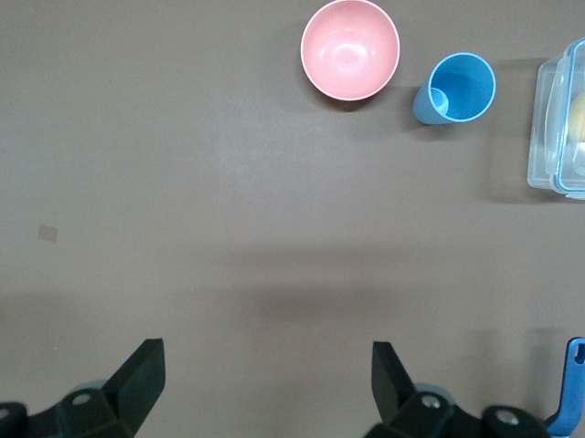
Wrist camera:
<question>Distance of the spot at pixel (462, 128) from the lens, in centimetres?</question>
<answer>54.3 cm, roughly.</answer>
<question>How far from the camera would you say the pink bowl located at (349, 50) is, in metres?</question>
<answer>Approximately 0.521 m.</answer>
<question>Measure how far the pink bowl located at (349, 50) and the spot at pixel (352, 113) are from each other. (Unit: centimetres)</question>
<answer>roughly 9.0 cm</answer>
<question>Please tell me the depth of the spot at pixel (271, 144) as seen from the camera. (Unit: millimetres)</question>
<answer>About 549 mm from the camera.</answer>
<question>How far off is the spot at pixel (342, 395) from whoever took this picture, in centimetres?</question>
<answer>Roughly 58.8 cm from the viewpoint.</answer>
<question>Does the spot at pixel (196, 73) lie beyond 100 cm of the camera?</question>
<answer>nope</answer>
